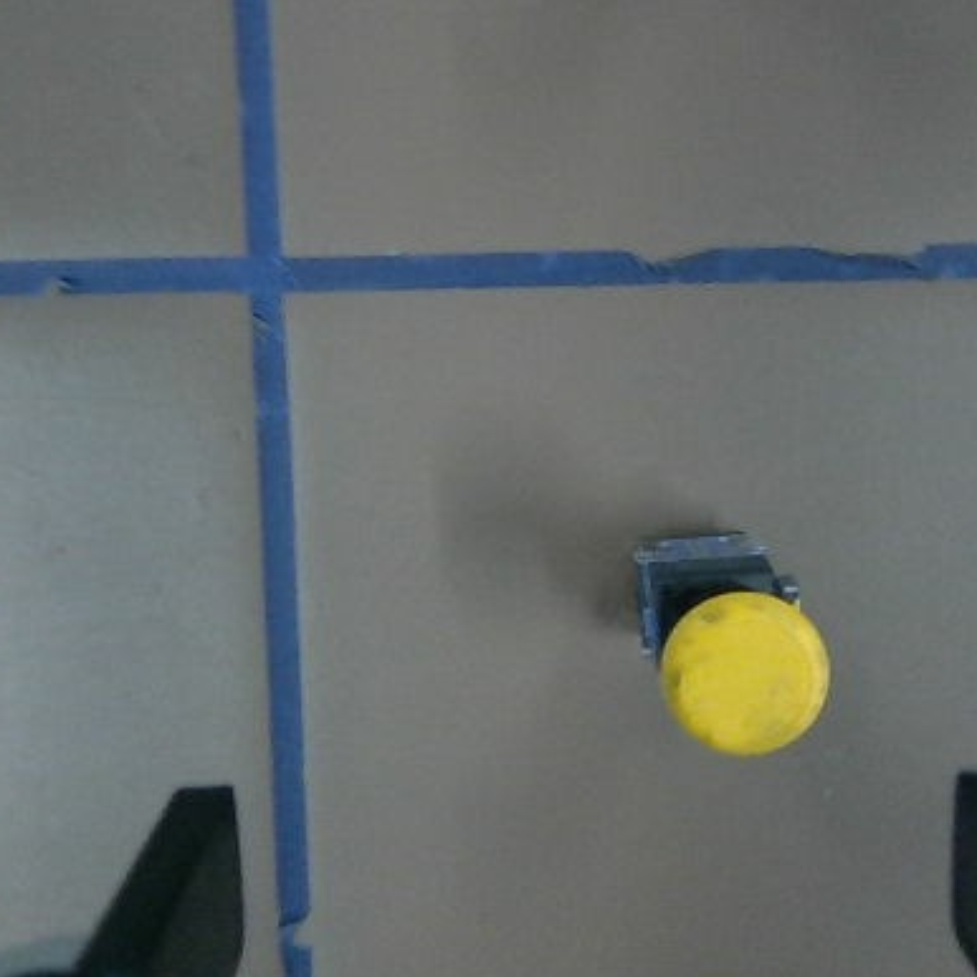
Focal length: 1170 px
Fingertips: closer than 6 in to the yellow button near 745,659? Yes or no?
yes
